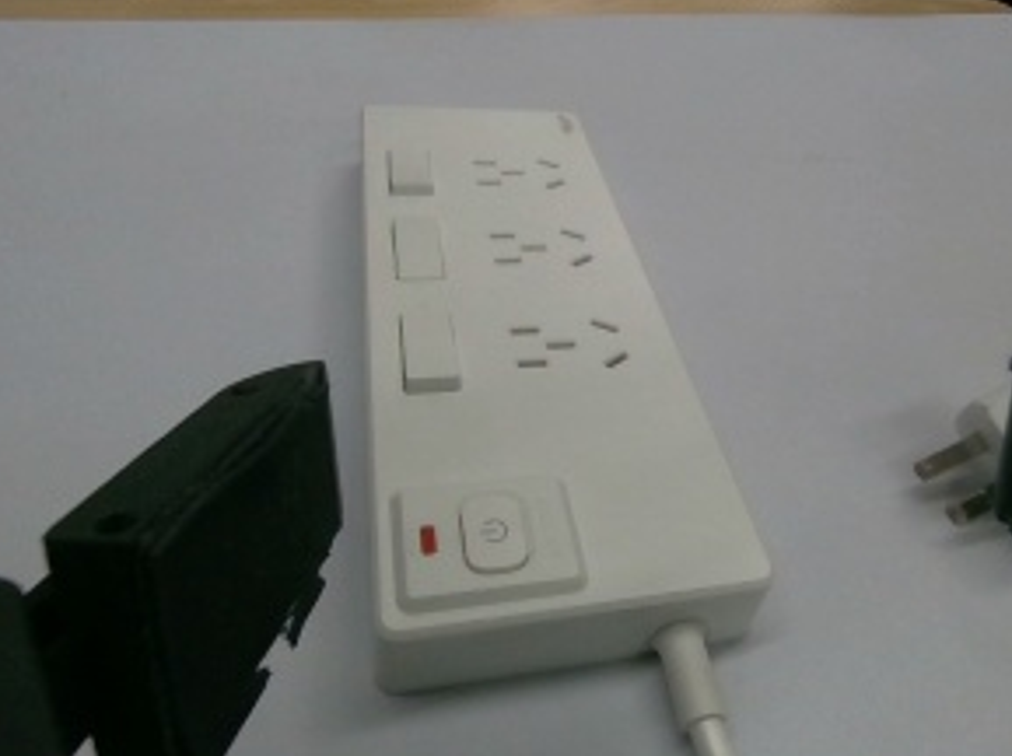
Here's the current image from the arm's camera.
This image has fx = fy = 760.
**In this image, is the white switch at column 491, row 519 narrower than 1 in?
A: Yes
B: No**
A

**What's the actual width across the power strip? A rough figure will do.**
3 in

